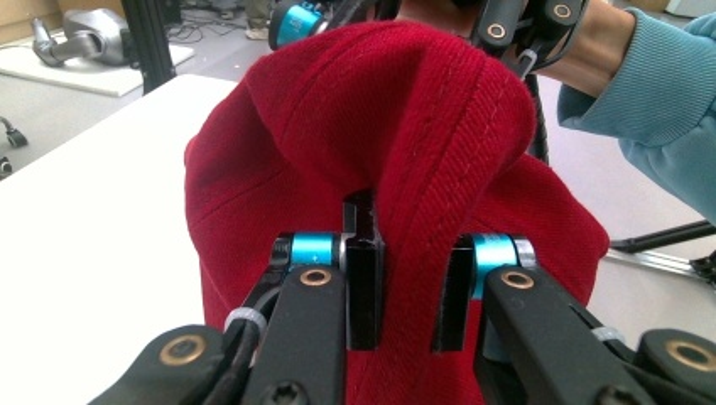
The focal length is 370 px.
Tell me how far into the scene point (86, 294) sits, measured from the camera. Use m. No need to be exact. Somewhere near 0.30 m.
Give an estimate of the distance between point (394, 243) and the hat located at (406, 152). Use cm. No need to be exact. It's about 2 cm.
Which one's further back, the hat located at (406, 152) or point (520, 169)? Point (520, 169) is the farther one.
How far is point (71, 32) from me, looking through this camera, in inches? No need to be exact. Depth: 78 in.
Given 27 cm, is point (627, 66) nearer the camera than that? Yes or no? yes
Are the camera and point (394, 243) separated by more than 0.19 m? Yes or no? no
